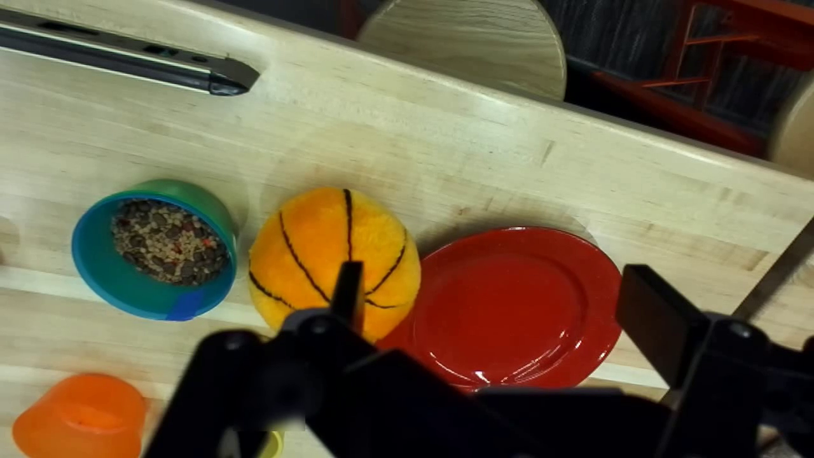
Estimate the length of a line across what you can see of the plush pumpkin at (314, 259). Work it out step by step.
Real size ≈ 13.5 cm
Endpoints: (249, 250), (420, 274)
Size in pixels = √((420 − 249)² + (274 − 250)²) = 173 px
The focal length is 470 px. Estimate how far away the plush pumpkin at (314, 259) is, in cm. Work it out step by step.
Distance = focal length × real size / size in pixels = 470 × 13.5 / 173 = 36.7 cm
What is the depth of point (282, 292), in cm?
34.0
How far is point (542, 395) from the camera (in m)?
0.09
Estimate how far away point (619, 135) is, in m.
0.40
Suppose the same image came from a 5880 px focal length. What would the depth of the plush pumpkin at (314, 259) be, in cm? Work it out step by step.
Distance = focal length × real size / size in pixels = 5880 × 13.5 / 173 = 458.8 cm
